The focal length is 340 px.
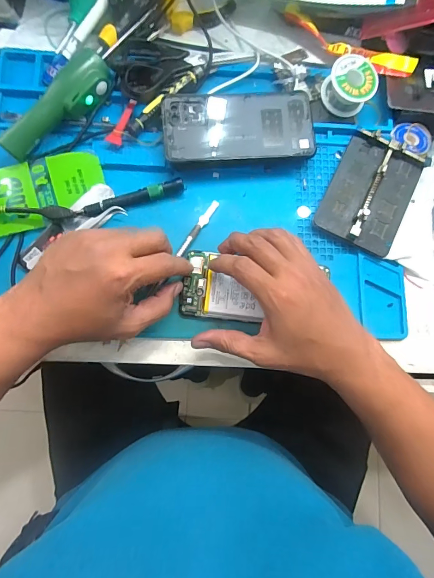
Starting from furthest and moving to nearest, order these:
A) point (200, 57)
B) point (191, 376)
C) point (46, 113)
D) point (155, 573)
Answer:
point (191, 376)
point (200, 57)
point (46, 113)
point (155, 573)

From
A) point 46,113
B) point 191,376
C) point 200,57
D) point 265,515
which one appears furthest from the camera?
point 191,376

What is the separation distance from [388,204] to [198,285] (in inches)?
9.13

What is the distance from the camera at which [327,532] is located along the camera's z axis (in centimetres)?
24.6

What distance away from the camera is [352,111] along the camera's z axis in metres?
0.404

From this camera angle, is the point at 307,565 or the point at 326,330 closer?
the point at 307,565

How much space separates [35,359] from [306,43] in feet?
1.519

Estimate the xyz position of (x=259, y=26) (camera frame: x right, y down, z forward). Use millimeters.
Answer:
(53, -324, 426)

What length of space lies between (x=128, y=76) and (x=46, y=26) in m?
0.137

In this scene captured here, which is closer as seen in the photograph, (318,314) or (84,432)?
(318,314)

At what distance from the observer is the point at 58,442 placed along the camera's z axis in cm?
52.5

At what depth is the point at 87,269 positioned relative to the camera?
0.261m

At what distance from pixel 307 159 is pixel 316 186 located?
34 millimetres

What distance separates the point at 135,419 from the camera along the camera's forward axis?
20.83 inches

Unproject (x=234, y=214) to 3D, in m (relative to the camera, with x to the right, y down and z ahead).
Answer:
(0.020, -0.083, 0.381)

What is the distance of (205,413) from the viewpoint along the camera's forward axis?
1036 mm

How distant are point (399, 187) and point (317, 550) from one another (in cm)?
36.1

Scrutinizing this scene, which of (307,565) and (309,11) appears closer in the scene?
(307,565)

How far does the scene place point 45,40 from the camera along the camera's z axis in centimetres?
40.4

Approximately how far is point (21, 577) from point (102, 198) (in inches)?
12.59

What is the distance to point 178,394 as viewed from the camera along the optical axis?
1.045 metres

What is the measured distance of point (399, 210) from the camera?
0.376 m

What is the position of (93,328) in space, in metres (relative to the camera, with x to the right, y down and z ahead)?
(-0.100, 0.032, 0.276)
